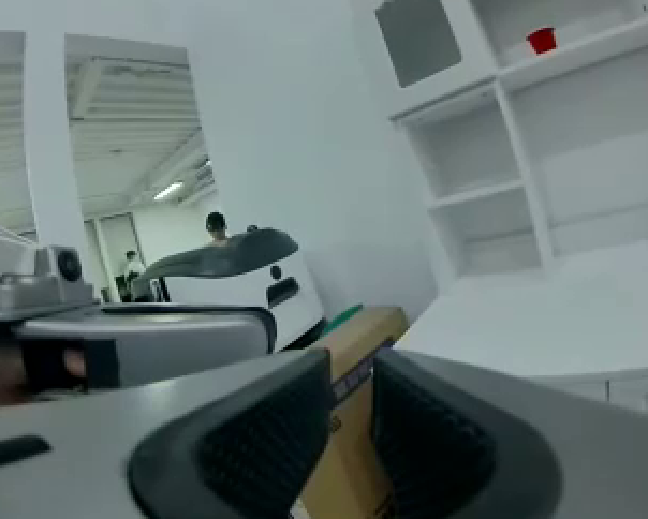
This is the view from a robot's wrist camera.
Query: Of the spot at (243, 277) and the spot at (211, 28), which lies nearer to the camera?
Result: The spot at (243, 277), I think.
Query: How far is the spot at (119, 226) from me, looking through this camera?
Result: 5881 millimetres, roughly.
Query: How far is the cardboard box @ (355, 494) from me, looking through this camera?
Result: That's 908 millimetres.
